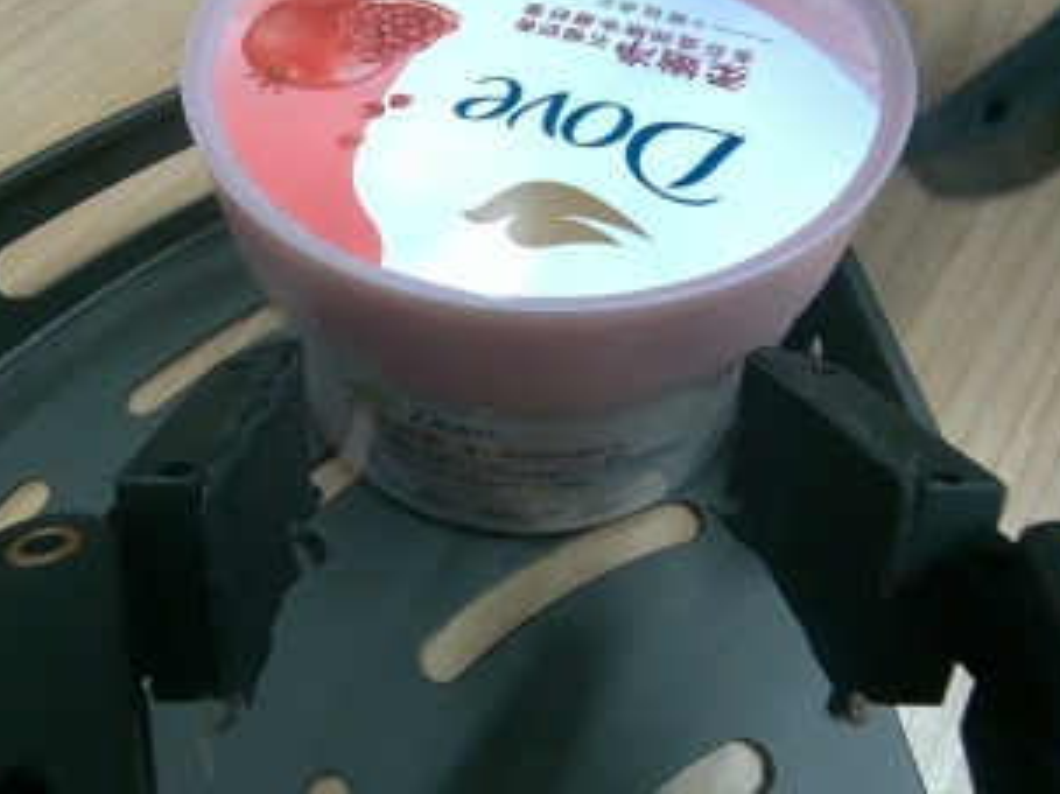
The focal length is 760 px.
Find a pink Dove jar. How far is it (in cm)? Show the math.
Position in the image: (550, 155)
Edge pixels: (239, 243), (844, 243)
Apparent span = 844 - 239 = 605 px
Real span ≈ 6.1 cm
Depth = focal length · real span / apparent span = 760 · 6.1 / 605 = 7.7 cm
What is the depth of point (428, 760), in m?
0.121
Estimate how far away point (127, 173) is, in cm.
15.1
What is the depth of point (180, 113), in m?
0.150
